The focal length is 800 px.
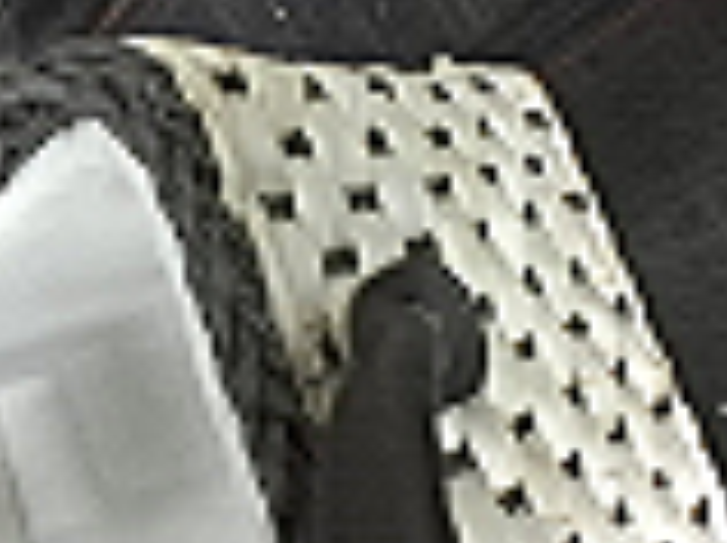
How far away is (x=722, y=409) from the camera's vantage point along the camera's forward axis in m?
0.51

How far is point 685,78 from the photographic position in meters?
0.51

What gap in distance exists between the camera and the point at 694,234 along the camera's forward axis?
0.51 m

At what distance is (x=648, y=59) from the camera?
1.706 feet

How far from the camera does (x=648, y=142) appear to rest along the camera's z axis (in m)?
0.52

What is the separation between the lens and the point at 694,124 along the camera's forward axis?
51.0 centimetres

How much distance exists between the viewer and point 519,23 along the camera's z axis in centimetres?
55.8

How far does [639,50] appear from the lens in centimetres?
52.2

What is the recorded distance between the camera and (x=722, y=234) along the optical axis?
0.51 m
